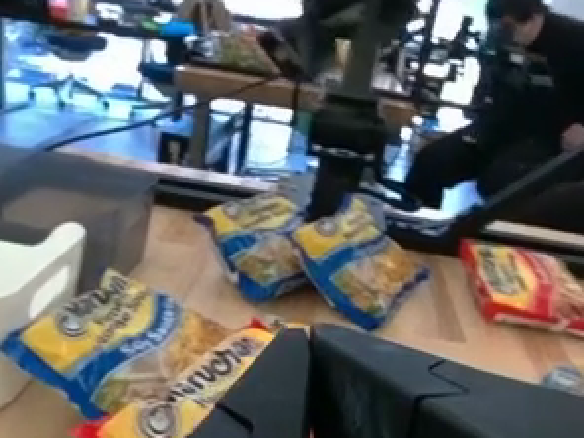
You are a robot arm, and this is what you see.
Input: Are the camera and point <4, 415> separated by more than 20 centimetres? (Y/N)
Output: Y.
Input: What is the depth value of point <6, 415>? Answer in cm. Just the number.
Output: 37.0
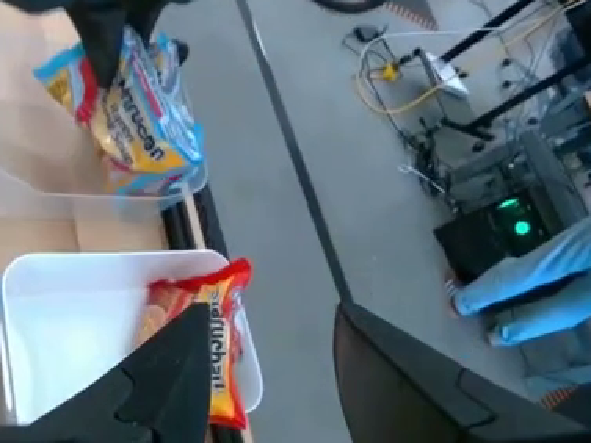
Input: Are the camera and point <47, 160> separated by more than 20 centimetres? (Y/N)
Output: Y.
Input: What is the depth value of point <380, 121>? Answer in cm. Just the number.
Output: 270.3
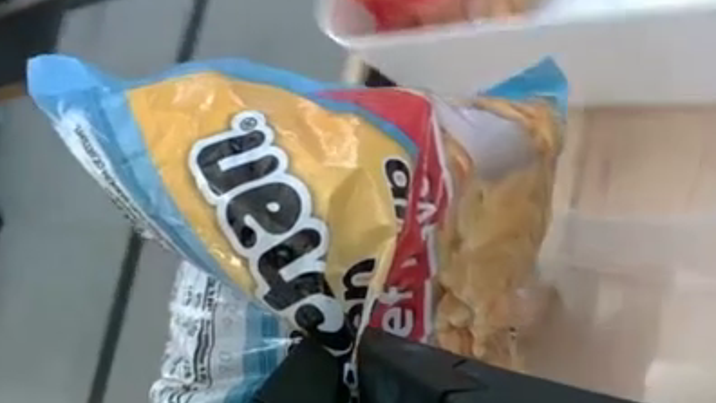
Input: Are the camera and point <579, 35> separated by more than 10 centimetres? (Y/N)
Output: Y.
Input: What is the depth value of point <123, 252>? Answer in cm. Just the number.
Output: 163.0
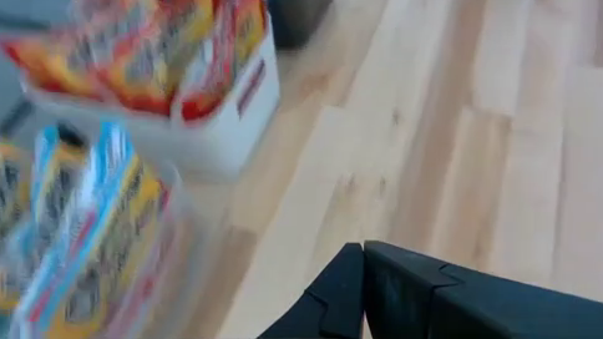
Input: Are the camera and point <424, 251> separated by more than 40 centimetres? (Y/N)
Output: N.
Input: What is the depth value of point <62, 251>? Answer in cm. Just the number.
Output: 22.9
